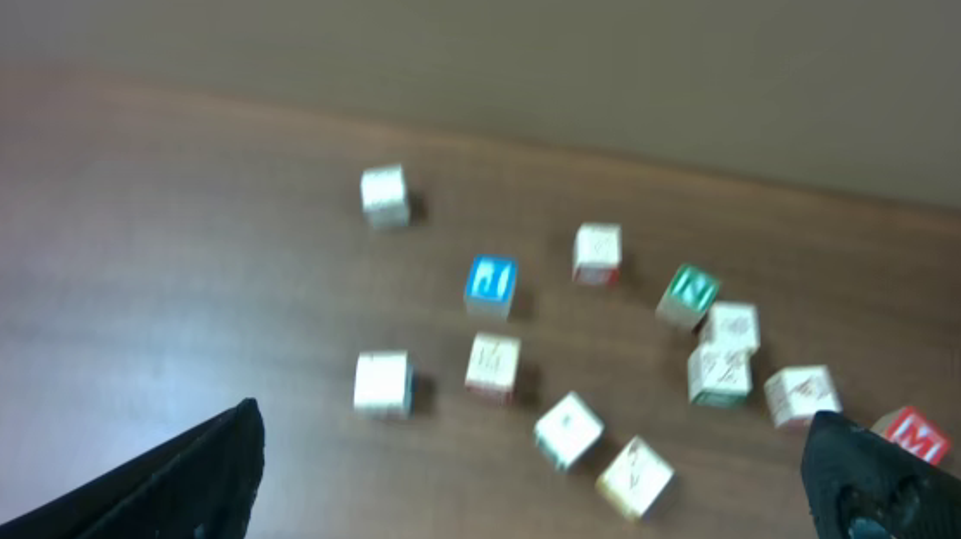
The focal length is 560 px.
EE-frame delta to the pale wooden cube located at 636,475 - 5.8 cm to the right, 18.9 cm down, 16.2 cm forward
